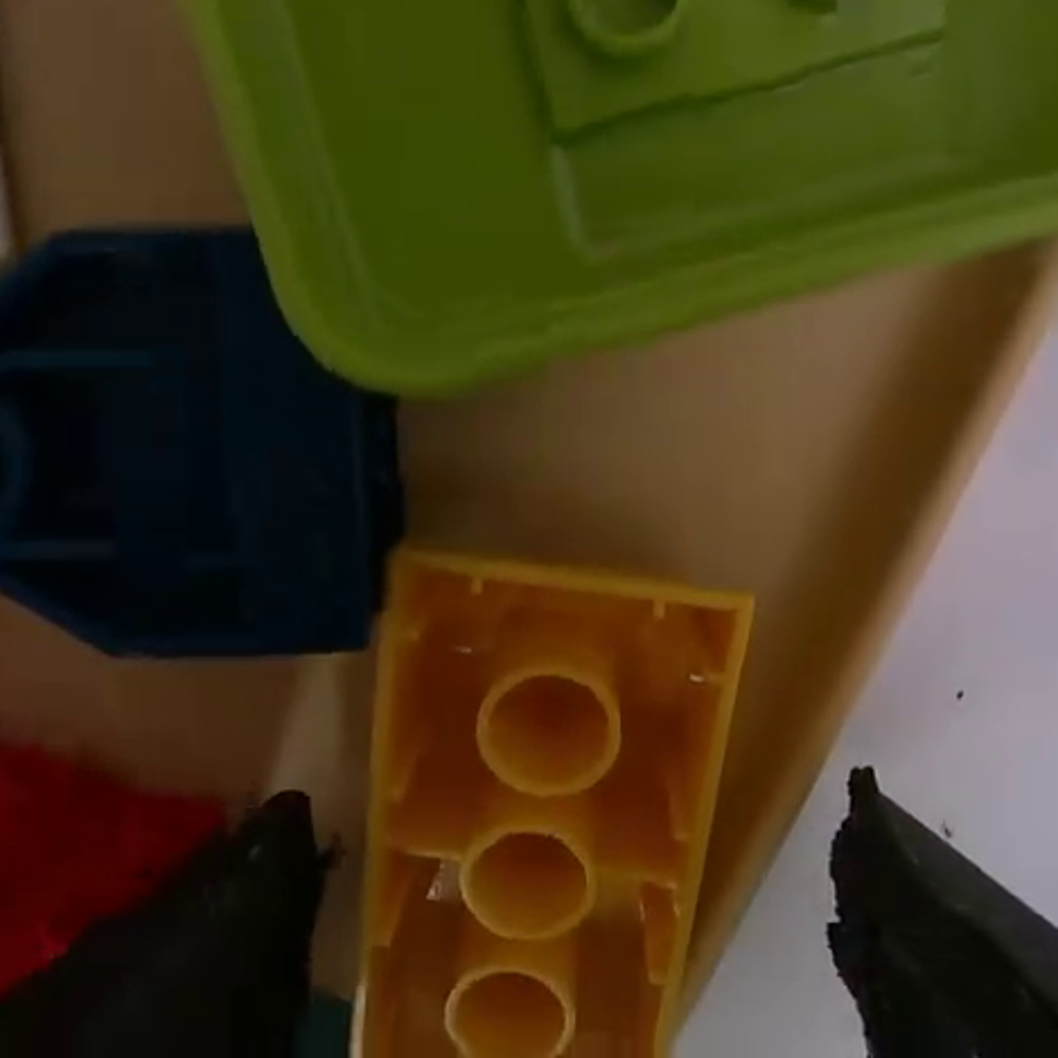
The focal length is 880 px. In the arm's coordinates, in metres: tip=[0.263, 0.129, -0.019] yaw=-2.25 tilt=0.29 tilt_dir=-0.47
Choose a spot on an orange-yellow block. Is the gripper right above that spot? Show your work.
Orange-yellow block: pixel (553, 754)
Spot straight below the gripper: (572, 844)
Error right in the image ~ 0.000 m
Error up in the image ~ 0.016 m
Image right, in the arm's axes = (cos(yaw), sin(yaw)) = (cos(-2.25), sin(-2.25)) = (-0.628, -0.778)
Image up, in the arm's axes = (-sin(yaw), cos(yaw)) = (0.778, -0.628)
Move = error right * image right + error up * image up = 0.000 * (-0.628, -0.778) + 0.016 * (0.778, -0.628) = (0.012, -0.010) m
Target = tip + move = (0.263, 0.129) + (0.012, -0.010) = (0.275, 0.119) m
Length of the move = sqrt(0.012**2 + (-0.010)**2) = 0.016 m
Lined up (within 0.02 m)? 0.016 < 0.02, so yes
